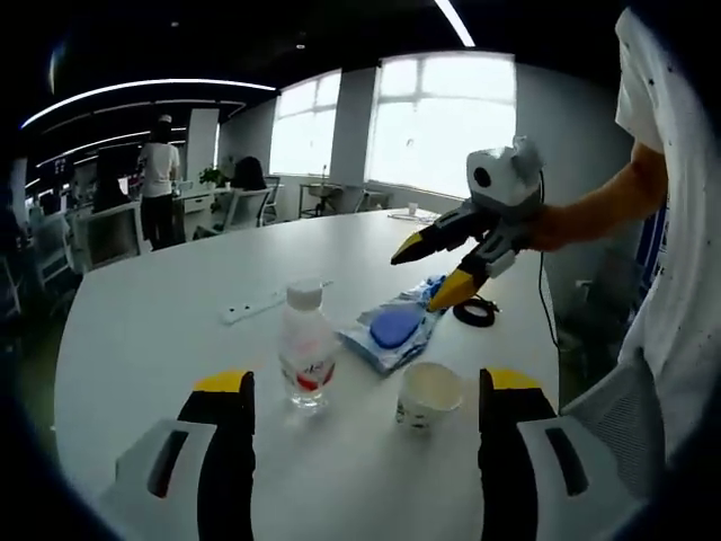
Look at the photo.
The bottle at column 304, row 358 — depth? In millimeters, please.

207

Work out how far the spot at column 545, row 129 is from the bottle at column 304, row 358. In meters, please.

2.553

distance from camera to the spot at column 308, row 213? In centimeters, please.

320.6

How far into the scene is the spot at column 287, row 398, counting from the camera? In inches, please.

10.7

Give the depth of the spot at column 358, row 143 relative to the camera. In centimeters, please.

282.0

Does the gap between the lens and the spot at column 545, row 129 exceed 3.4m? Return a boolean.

false

